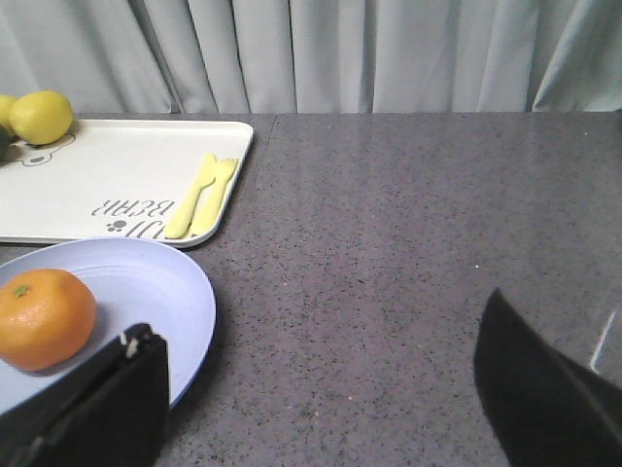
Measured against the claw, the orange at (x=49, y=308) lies left.
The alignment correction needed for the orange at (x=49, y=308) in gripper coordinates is 18.4 centimeters left and 10.3 centimeters down.
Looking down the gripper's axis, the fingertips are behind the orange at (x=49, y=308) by 19.4 centimeters.
